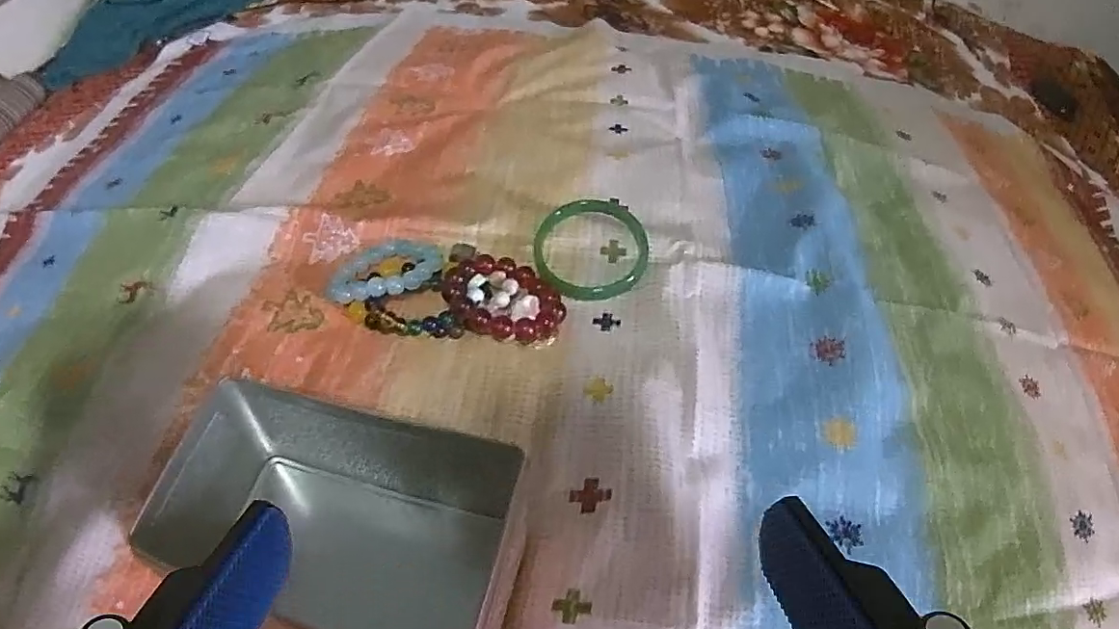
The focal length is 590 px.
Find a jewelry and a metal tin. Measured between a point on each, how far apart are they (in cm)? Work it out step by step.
Jewelry: at (620, 212), depth ≈ 38.3 cm
Metal tin: at (405, 516), depth ≈ 26.3 cm
Difference across the image ≈ 20.4 cm
Depth difference = 38.3 - 26.3 = 12.0 cm
Straight-line distance = √(difference across the image² + depth difference²) = √(20.4² + 12.0²) = 23.7 cm
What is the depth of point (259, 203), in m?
0.42
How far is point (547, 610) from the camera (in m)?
0.23
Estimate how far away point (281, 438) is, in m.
0.26
